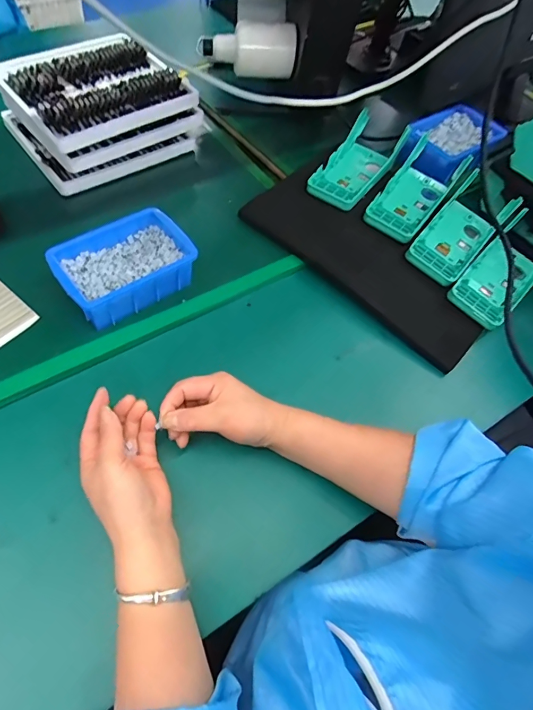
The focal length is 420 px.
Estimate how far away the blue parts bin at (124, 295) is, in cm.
49.3
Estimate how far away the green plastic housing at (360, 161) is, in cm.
61.4
